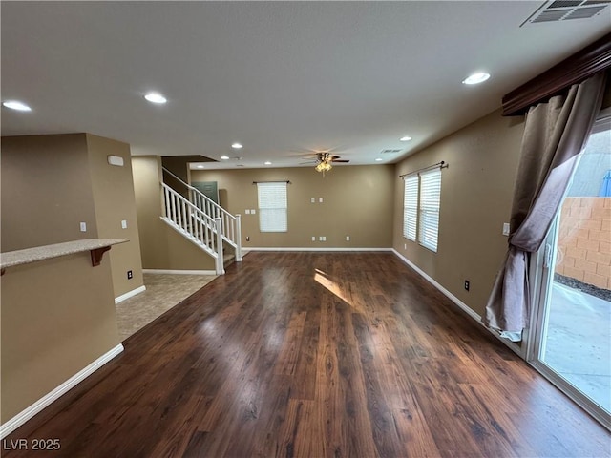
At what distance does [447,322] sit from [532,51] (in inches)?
104

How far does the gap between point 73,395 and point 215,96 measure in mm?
2654

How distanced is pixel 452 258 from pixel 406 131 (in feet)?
6.34

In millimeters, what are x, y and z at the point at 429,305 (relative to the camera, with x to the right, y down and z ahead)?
(1720, 1069, 3359)

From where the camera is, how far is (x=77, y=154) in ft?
10.5

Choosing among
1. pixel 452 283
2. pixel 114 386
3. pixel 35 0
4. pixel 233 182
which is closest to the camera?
pixel 35 0

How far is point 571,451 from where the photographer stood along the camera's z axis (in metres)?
1.41

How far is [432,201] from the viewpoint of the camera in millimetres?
4258

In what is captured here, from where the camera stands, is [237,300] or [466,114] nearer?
[466,114]

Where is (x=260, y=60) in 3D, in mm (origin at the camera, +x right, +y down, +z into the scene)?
(-302, -1123, 1609)

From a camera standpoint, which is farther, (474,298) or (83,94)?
(474,298)

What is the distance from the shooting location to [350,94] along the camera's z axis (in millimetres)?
2154

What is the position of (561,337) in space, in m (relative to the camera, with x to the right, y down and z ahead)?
(2.27, 0.96, 2.14)

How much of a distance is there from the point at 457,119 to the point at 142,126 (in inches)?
150

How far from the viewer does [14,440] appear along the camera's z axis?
59.0 inches

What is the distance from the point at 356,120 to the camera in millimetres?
2861

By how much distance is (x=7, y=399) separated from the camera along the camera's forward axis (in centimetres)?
155

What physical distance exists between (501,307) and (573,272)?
0.58 meters

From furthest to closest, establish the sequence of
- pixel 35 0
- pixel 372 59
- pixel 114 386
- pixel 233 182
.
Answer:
pixel 233 182, pixel 114 386, pixel 372 59, pixel 35 0

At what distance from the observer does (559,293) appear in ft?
6.66

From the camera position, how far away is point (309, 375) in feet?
6.66

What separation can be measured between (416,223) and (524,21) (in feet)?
13.2

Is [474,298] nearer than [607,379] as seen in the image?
No
